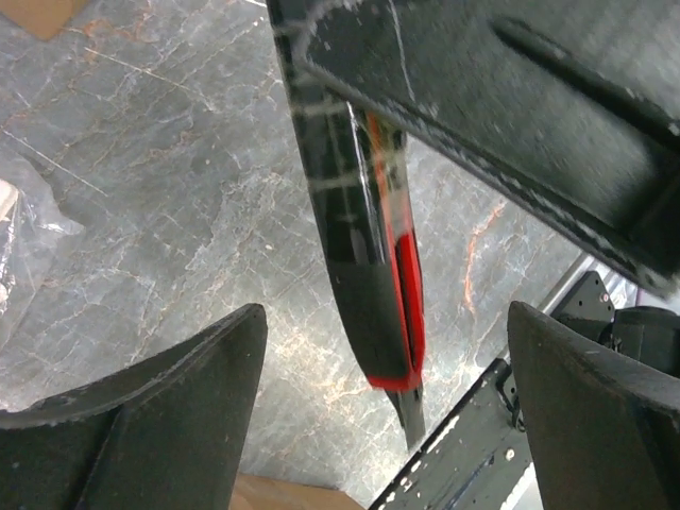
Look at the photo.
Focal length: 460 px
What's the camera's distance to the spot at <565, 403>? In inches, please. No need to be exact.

Roughly 4 in.

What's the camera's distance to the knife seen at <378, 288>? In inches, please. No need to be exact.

Roughly 4 in.

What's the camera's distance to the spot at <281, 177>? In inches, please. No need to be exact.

Roughly 14 in.

